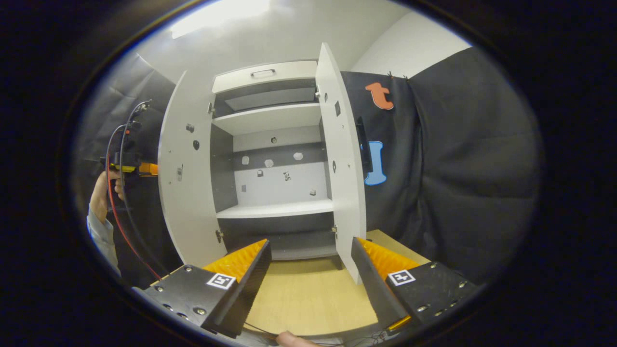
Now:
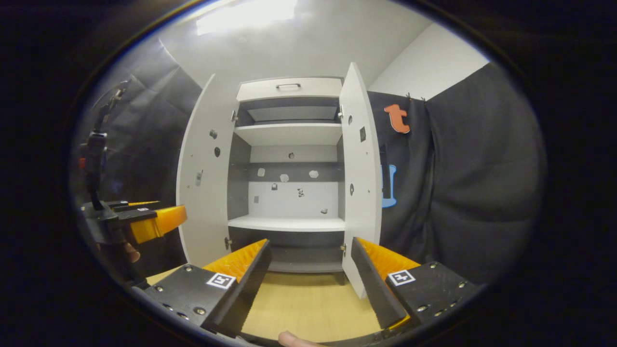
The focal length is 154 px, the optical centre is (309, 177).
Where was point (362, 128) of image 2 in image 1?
[336, 103]
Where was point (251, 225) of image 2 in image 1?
[241, 215]
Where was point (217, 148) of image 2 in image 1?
[195, 141]
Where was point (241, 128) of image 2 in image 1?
[219, 119]
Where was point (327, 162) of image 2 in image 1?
[311, 142]
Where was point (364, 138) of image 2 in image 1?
[339, 112]
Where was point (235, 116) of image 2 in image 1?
[212, 108]
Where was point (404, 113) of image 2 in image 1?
[386, 91]
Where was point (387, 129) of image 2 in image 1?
[370, 106]
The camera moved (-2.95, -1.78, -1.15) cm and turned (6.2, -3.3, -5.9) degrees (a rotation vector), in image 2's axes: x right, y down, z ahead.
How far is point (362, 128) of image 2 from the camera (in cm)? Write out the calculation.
Match in image 1: (336, 103)
Lens distortion: too large to triangulate
Depth by eye ≈ 35.8 cm
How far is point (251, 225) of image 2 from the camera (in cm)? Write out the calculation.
Match in image 1: (241, 215)
Lens distortion: too large to triangulate
Depth by eye ≈ 52.1 cm
